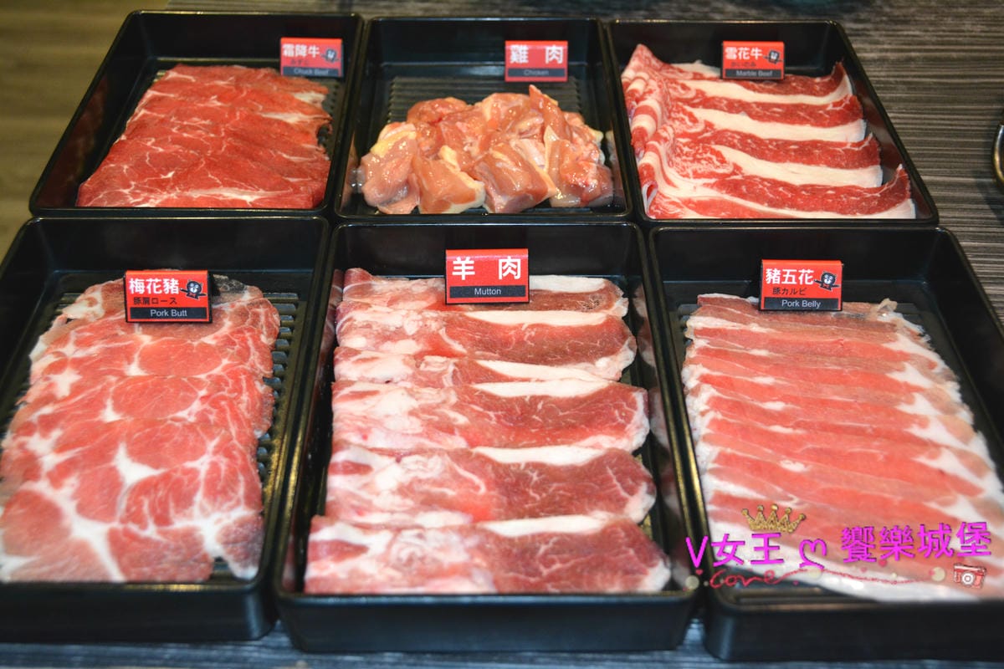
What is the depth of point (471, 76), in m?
0.784
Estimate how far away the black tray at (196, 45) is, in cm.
81.0
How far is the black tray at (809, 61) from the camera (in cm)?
80.9
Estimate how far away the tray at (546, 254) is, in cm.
69.7
